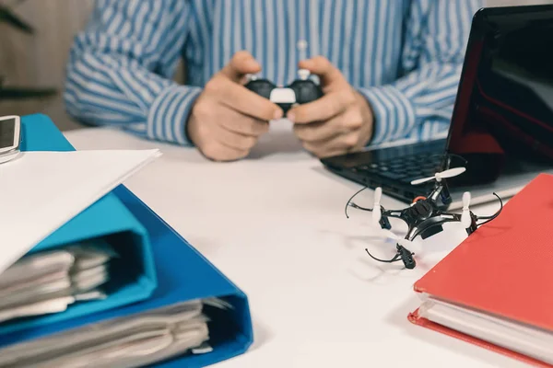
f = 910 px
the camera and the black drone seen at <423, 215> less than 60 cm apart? Nope.
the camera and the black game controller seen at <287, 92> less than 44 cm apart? Nope.
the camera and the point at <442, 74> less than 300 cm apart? Yep.
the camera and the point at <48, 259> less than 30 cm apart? Nope.
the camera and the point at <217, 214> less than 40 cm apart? Nope.
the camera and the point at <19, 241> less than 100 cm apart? Yep.
